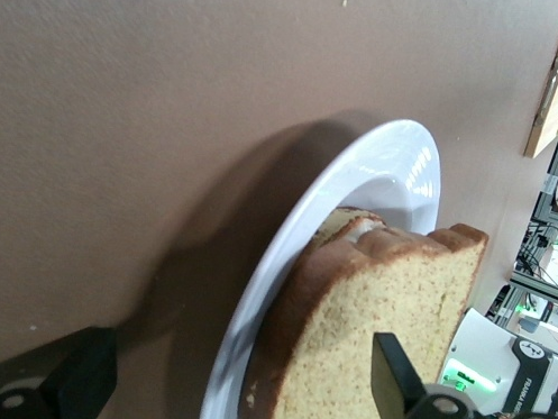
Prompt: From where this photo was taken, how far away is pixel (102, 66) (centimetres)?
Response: 11.5

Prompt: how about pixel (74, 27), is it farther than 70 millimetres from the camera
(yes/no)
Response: Yes.

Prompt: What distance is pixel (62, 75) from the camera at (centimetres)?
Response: 10.8

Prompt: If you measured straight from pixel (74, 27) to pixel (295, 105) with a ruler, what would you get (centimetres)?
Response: 10.3

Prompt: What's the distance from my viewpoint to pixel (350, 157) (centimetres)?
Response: 17.3

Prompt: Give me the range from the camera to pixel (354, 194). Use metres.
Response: 0.224

